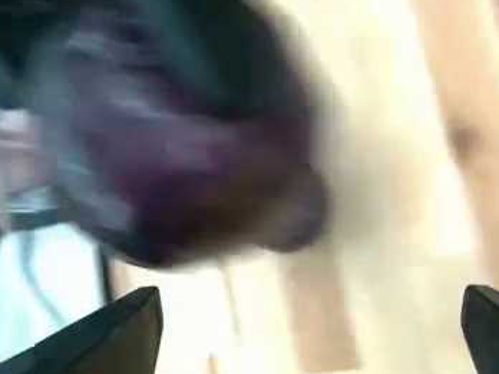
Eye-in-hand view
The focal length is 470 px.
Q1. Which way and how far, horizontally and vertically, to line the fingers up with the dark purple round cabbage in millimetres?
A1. In the plane at right angles to the fingers, the tool must move to align with the dark purple round cabbage by 24 millimeters left and 35 millimeters up.

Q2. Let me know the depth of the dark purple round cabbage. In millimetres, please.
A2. The distance from the camera to the dark purple round cabbage is 81 millimeters.

